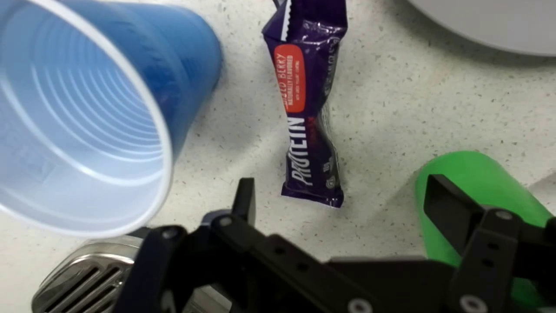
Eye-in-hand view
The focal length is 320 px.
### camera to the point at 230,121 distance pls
226 millimetres

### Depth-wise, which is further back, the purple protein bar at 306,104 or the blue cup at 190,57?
The purple protein bar

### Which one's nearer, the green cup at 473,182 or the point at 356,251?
The green cup at 473,182

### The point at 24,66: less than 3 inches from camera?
No

